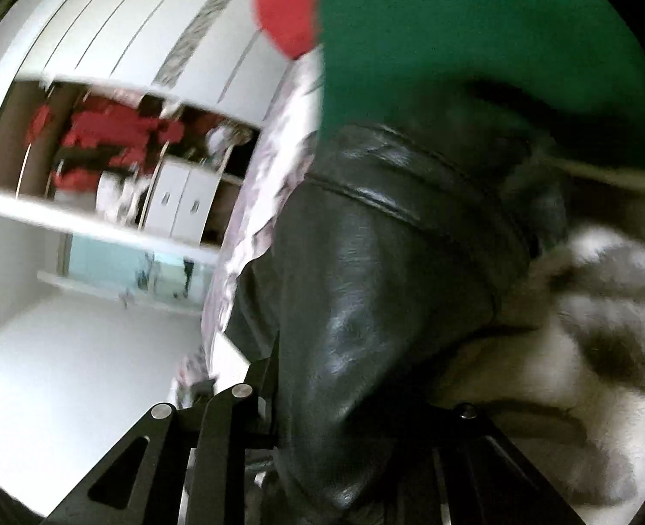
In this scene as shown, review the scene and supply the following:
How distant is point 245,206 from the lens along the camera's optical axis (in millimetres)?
832

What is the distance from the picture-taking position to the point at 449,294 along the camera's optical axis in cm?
6.7

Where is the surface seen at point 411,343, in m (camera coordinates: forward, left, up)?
(0.064, -0.023, -0.020)

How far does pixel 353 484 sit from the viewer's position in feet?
0.20

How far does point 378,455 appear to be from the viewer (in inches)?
2.44

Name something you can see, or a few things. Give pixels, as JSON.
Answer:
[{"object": "jacket", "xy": [380, 302]}, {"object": "white wardrobe", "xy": [120, 34]}, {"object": "green garment", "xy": [487, 47]}]

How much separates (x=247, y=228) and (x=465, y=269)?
2.371ft

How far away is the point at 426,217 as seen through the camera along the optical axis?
0.07 meters

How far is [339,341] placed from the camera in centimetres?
7.0

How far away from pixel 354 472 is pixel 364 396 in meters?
0.03

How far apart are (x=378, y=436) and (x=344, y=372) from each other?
0.92 inches

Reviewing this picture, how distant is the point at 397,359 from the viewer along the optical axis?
0.06 metres

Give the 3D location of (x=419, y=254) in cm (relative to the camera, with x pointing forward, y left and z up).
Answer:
(6.6, -2.5, 0.2)

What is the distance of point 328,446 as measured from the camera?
0.215 ft
